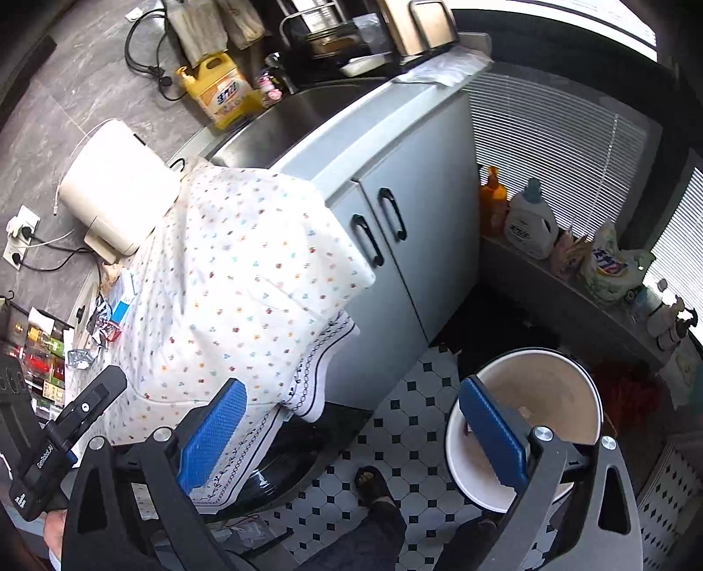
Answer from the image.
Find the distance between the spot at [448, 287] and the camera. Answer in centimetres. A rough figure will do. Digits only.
79
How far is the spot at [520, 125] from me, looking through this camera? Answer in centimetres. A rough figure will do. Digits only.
46
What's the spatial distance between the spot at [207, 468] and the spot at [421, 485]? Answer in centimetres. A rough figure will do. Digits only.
105
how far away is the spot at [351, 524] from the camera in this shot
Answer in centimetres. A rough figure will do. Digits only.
83
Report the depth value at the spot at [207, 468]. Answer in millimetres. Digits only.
69
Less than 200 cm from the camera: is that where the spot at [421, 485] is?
Yes.
